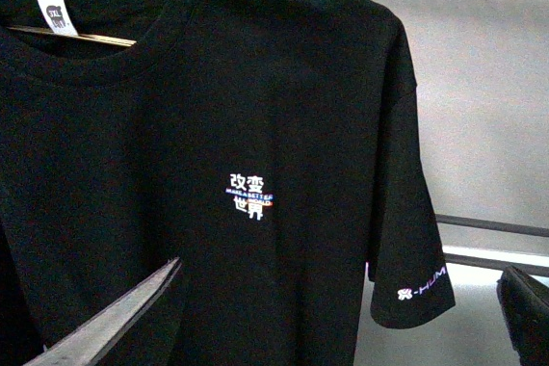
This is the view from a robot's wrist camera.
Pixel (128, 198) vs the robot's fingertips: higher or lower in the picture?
Higher.
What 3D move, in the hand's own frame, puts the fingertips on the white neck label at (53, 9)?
Left: 7.0 inches / up: 2.0 inches / forward: 8.1 inches.
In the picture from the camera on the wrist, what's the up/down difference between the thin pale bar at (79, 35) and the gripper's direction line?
Up: 1.4 inches.
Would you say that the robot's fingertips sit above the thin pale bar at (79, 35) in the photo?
No.
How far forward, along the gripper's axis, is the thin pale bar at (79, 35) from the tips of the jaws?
Approx. 8.2 inches.
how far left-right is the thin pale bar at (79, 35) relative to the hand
Left: 6.5 inches.
